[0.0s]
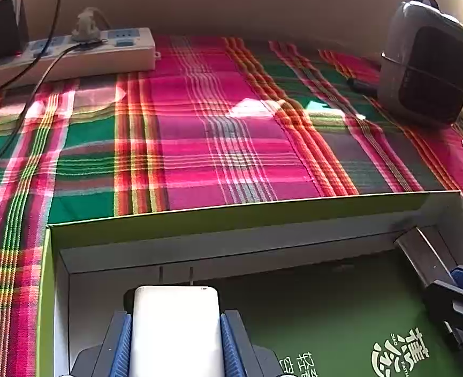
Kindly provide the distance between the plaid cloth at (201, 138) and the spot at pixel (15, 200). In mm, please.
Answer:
129 millimetres
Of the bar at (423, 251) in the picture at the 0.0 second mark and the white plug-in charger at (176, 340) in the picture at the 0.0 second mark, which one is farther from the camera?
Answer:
the bar
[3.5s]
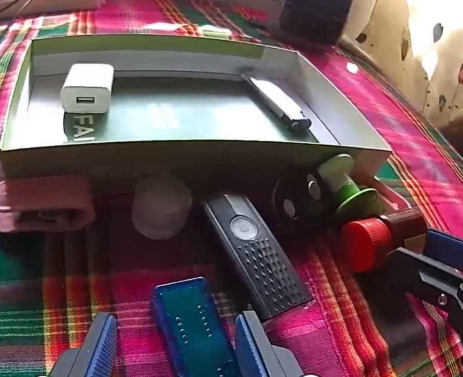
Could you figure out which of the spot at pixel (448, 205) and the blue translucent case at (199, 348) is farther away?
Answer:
the spot at pixel (448, 205)
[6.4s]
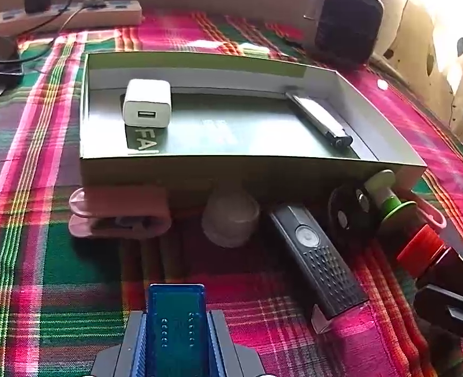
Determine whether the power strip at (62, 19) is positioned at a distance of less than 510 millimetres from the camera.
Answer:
yes
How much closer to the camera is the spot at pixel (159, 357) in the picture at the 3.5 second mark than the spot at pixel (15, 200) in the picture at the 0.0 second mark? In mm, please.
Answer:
48 millimetres
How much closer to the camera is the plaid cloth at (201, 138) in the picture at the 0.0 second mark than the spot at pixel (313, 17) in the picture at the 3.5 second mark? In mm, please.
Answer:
197 millimetres
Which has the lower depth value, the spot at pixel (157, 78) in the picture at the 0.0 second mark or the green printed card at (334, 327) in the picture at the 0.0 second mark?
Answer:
the green printed card at (334, 327) in the picture at the 0.0 second mark
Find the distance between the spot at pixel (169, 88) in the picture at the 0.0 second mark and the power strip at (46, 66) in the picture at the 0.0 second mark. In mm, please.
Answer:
123 millimetres
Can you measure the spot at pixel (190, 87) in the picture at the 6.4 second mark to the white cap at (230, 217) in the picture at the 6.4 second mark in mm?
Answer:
162 millimetres
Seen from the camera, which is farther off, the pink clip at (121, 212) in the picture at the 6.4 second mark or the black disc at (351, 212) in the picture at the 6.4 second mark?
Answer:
the black disc
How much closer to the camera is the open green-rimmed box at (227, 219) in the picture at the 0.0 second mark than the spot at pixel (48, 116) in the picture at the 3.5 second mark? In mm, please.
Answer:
51 millimetres
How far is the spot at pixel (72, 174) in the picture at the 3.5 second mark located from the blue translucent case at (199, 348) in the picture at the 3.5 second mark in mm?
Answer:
93 millimetres
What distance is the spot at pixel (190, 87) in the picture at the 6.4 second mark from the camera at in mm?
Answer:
281 millimetres
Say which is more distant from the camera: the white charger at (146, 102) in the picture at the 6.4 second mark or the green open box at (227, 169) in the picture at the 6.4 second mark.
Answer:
the white charger
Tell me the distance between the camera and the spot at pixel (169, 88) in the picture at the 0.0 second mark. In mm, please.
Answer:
279 millimetres
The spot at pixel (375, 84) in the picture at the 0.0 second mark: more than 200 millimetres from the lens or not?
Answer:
yes
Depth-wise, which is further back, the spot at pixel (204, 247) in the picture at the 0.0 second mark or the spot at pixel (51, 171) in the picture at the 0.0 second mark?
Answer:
the spot at pixel (51, 171) in the picture at the 0.0 second mark
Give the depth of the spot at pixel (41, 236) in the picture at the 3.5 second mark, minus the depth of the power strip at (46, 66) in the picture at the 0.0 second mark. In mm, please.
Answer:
-131 millimetres
